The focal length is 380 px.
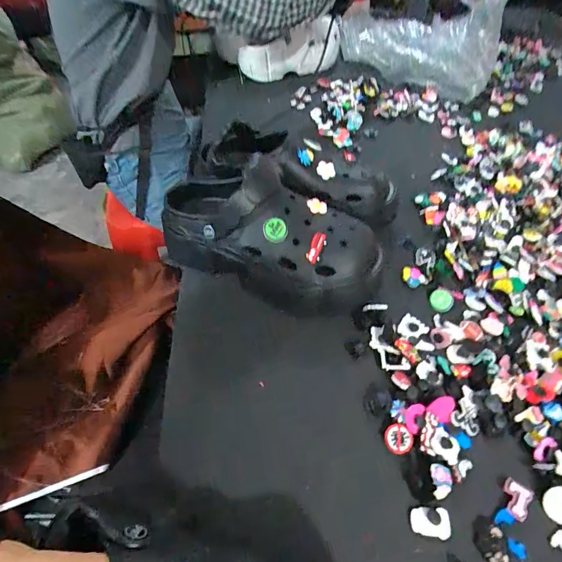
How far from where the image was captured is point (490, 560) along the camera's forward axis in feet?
0.953

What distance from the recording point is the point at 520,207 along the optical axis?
52.6 centimetres

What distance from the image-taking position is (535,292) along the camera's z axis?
458 mm

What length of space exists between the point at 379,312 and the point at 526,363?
154 millimetres

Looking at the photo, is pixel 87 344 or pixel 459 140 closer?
pixel 459 140

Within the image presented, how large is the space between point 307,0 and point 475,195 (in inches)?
16.95

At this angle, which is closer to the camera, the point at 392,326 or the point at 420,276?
the point at 392,326

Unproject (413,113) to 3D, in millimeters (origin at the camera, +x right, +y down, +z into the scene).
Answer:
(261, -330, 742)

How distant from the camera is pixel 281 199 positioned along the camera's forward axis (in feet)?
1.349

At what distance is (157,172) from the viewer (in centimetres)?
85.1

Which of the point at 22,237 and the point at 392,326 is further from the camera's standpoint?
the point at 22,237

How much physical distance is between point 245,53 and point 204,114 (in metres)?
0.270

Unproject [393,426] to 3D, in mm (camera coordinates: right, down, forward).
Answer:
(105, 135, 352)

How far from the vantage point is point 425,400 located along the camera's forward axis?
37.0cm

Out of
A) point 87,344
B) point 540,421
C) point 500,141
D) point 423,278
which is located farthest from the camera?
point 87,344

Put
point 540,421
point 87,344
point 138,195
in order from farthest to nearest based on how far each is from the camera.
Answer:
1. point 138,195
2. point 87,344
3. point 540,421

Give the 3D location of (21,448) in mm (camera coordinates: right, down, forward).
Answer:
(-444, 287, 646)

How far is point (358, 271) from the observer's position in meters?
0.411

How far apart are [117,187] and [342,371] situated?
0.734 metres

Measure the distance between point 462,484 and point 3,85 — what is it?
229.1 centimetres

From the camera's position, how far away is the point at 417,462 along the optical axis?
1.093ft

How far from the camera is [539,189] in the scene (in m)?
0.538

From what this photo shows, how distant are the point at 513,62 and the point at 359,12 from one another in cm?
39.9
